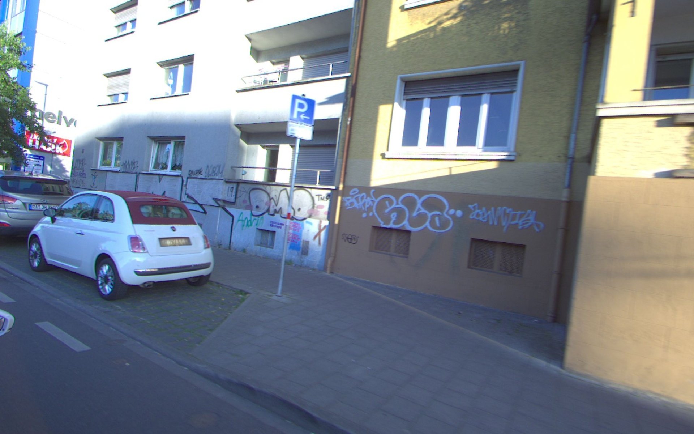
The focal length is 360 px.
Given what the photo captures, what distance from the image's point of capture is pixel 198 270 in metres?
5.73

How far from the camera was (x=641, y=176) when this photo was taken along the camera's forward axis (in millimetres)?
3874

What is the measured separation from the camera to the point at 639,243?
12.5 feet

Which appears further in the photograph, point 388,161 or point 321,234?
point 321,234

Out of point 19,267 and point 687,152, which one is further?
point 19,267

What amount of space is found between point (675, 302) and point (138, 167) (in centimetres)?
1558

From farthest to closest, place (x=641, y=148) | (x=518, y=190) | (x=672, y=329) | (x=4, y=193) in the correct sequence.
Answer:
(x=4, y=193) → (x=518, y=190) → (x=641, y=148) → (x=672, y=329)

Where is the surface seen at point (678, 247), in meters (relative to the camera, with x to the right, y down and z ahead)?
(3.38, 0.21, 3.65)

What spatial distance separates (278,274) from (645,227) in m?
6.32

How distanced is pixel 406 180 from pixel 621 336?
4.97 m

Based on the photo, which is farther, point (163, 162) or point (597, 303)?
point (163, 162)

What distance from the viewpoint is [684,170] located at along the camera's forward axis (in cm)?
367

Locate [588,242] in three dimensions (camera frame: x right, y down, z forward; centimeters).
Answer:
(272, 17, 404)

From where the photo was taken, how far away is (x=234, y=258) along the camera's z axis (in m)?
9.37

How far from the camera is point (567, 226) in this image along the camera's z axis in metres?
6.27

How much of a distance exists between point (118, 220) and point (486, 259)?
6488 mm

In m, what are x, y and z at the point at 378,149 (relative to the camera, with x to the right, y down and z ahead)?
(0.71, -1.75, 8.42)

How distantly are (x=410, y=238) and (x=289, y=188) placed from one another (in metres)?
3.75

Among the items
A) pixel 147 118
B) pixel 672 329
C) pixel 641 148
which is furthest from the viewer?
pixel 147 118

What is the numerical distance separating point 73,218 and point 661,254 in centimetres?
814

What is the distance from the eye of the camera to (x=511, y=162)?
6890 mm

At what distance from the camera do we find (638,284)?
3796 mm

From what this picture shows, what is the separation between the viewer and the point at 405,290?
7.74 meters
